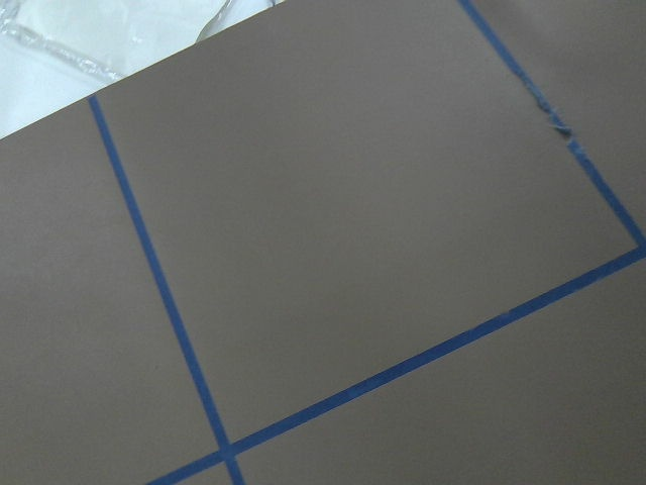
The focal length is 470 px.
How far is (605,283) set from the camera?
39.7 cm

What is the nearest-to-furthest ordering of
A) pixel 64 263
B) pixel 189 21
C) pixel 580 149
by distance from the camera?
1. pixel 580 149
2. pixel 64 263
3. pixel 189 21

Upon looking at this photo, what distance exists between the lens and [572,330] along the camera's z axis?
39.1 cm

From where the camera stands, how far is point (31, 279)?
46.7 centimetres

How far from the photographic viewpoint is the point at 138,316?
443mm

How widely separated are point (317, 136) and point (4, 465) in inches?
16.59

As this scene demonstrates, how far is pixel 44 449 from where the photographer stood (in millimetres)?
423

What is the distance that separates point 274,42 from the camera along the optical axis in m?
0.500

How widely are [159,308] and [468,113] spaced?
348 mm

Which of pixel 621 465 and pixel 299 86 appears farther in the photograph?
pixel 299 86

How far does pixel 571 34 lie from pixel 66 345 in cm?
57.3

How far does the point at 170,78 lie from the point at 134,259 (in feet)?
0.656

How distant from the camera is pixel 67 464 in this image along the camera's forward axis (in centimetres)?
41.7

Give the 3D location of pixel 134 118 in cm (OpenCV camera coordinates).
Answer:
(-20.0, -13.4, 49.8)

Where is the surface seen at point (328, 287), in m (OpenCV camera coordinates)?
(0.005, 0.038, 0.426)

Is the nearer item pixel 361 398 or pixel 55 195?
pixel 361 398

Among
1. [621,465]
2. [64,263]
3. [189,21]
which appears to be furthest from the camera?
[189,21]

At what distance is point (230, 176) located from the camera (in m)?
0.467

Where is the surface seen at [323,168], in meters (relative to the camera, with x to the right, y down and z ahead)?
(0.000, -0.075, 0.457)

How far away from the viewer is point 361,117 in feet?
1.525

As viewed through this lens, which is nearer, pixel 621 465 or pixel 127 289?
pixel 621 465

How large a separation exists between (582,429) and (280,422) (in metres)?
0.245

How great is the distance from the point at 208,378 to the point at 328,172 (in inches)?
8.70
